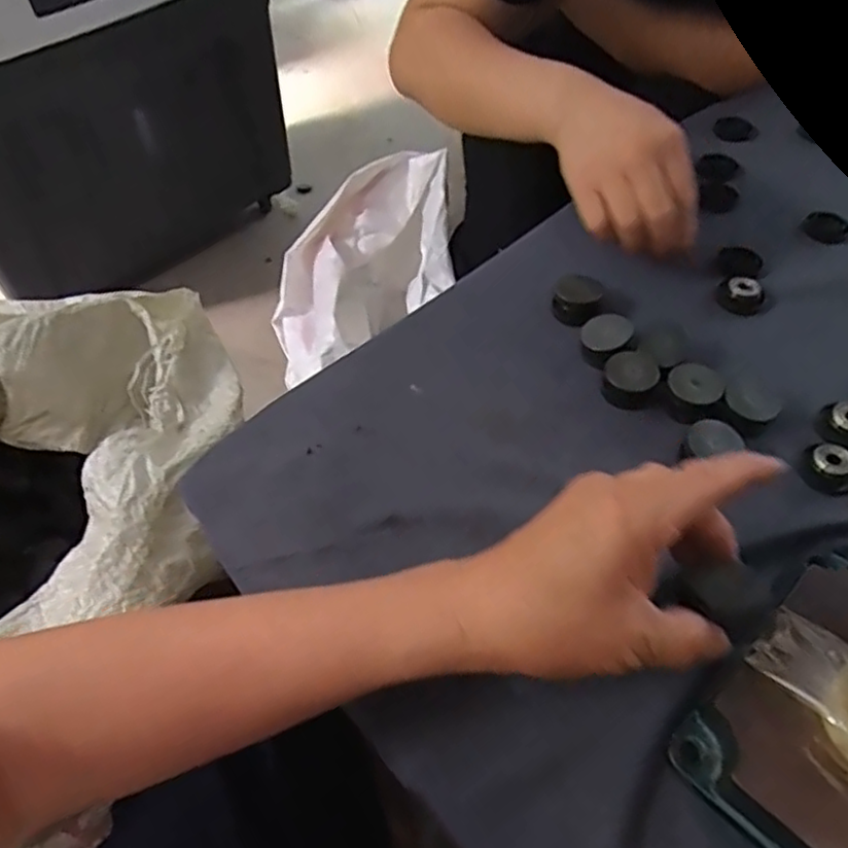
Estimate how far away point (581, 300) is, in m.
0.48
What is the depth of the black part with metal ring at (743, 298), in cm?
49.8
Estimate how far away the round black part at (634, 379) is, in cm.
44.4
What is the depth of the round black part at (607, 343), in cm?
46.2
